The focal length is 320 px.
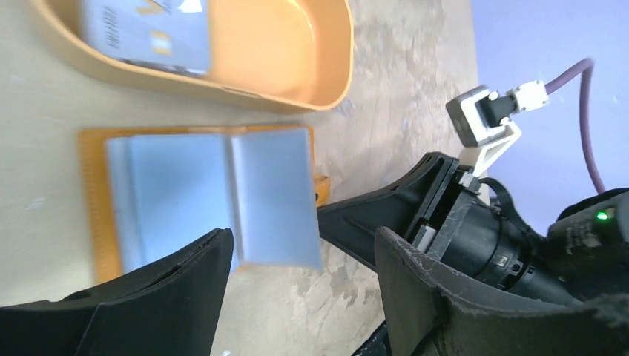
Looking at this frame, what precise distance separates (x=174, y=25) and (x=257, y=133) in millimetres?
76

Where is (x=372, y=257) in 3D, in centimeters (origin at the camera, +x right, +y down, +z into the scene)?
(4.1, 5.9, 24.6)

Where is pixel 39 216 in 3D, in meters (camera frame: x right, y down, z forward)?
(-0.138, 0.017, 0.155)

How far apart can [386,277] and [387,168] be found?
24.6 centimetres

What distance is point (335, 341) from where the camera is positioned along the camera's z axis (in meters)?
0.309

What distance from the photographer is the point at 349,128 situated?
312 mm

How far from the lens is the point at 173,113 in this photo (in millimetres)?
197

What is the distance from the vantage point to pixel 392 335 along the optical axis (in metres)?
0.113

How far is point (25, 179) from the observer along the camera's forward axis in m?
0.151

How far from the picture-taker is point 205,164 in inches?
7.71

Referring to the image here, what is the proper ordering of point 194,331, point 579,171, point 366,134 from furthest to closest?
point 579,171 > point 366,134 > point 194,331

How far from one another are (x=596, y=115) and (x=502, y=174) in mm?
160

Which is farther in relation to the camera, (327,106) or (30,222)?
(327,106)

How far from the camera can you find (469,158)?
0.235 m

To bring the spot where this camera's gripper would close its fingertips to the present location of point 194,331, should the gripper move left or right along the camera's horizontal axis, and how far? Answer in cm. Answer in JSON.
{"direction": "left", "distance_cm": 3.2}

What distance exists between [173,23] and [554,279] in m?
0.276

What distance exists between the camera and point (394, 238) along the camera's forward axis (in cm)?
12.5

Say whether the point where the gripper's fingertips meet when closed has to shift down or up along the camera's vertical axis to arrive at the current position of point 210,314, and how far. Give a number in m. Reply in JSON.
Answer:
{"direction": "down", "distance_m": 0.024}

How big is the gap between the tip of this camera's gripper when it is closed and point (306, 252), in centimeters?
6.4

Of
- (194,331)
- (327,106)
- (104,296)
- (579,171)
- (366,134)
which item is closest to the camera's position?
(104,296)

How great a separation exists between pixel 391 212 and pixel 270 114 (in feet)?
0.392

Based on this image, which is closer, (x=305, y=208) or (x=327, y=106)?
(x=305, y=208)

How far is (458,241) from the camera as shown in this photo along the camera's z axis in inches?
8.62

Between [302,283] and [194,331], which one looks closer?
[194,331]

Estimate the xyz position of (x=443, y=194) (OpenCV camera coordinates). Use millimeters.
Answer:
(90, 10, 230)

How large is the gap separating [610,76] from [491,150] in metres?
0.363

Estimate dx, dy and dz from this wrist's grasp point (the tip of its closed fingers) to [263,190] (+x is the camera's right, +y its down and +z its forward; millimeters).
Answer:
(-29, -19, 64)
